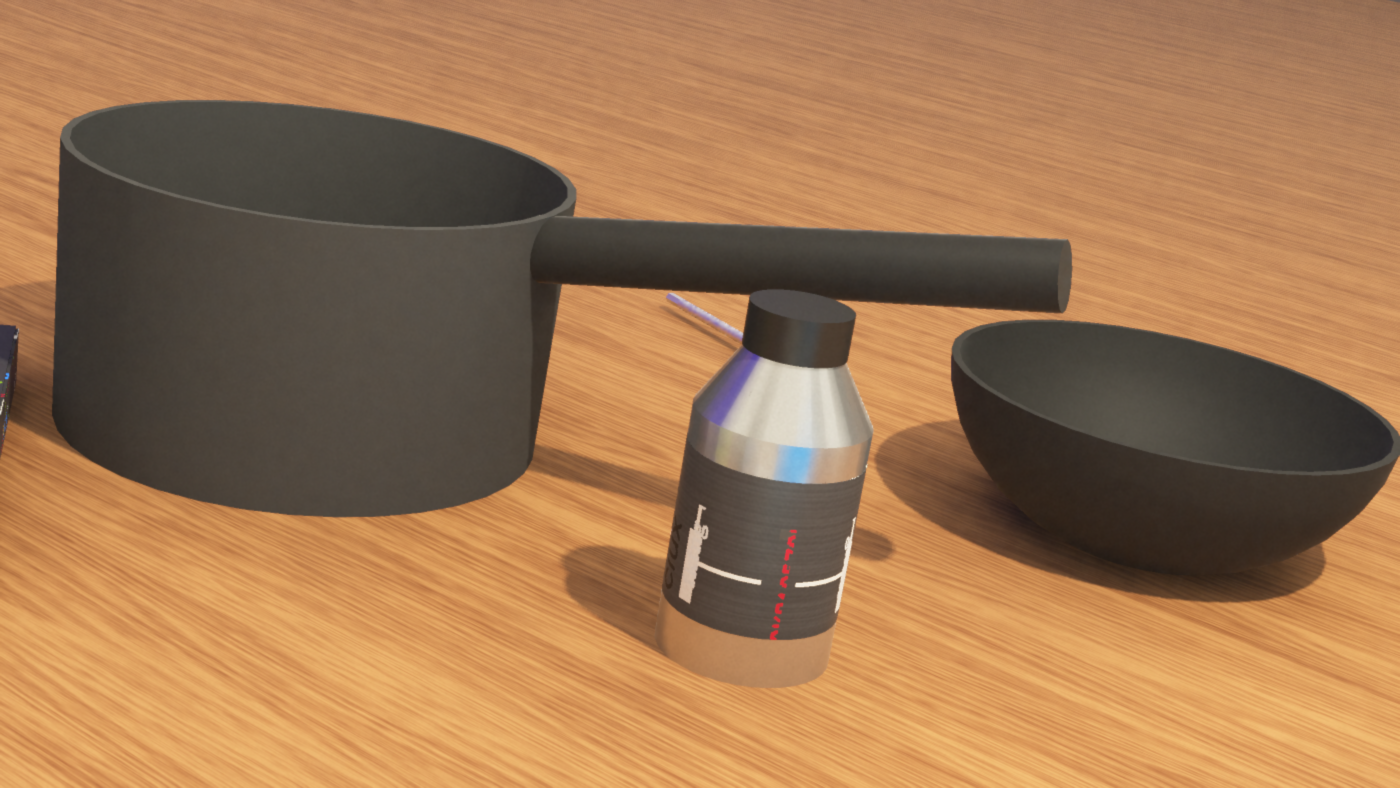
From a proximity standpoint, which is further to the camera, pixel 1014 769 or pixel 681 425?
pixel 681 425

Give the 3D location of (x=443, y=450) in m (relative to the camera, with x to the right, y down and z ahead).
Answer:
(-0.082, 0.018, 0.641)

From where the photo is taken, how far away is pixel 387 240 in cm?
60.2

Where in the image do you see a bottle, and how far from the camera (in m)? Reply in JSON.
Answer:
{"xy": [768, 499], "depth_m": 0.545}

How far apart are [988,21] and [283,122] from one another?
1552 mm

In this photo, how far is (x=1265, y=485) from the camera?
641 mm

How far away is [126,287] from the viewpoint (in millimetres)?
614

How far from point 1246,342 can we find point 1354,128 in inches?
35.70

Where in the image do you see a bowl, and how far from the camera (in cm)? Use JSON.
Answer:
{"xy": [1169, 416], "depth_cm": 78.2}

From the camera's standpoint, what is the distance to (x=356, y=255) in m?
0.601

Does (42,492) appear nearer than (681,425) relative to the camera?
Yes

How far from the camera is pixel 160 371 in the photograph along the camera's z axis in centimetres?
61.6

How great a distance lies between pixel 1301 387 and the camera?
2.489 feet

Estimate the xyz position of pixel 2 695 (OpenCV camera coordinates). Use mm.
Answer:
(-172, 74, 494)

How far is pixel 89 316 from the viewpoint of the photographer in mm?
630

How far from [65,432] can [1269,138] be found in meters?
1.274

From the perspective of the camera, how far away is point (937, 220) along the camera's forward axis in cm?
118.5

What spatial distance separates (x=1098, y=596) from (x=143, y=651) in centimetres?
31.2

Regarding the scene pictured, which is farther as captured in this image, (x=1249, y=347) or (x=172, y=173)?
(x=1249, y=347)
